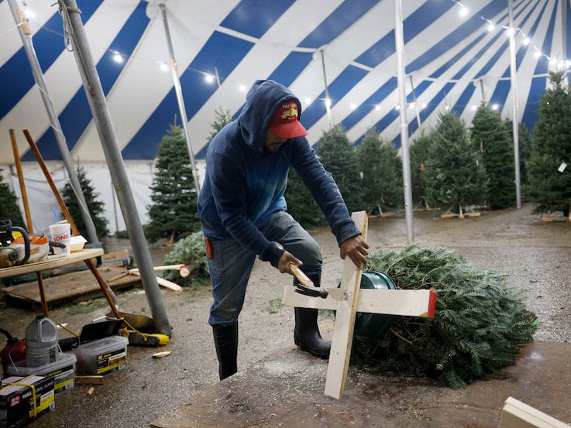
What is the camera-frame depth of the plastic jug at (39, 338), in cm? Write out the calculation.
Edges: (40, 315), (42, 366)
Actual size across the line of sight ≈ 34.6 cm
Apparent size = √((42 − 40)² + (366 − 315)²) = 51 px
Focal length ≈ 390 px
Depth = focal length × actual size ÷ apparent size = 390 × 34.6 ÷ 51 = 264.6 cm
